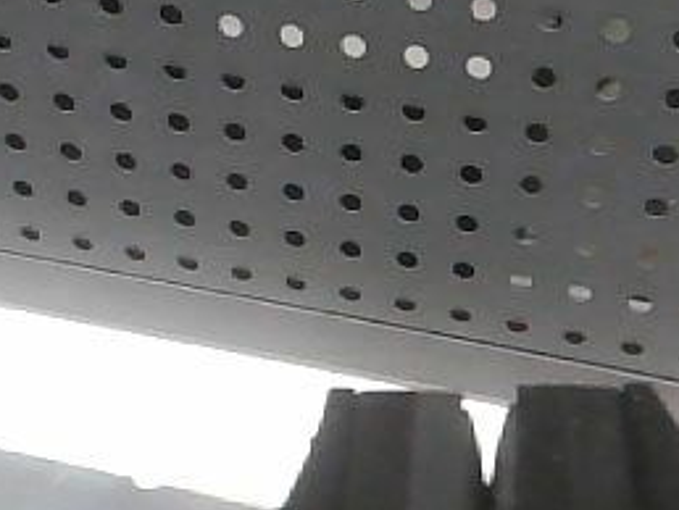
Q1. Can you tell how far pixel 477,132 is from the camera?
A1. Estimated at 32.4cm.

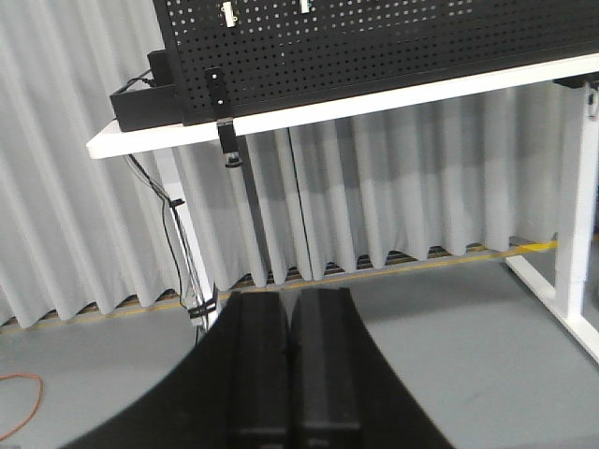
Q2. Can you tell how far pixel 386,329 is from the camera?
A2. Estimated at 150.6cm.

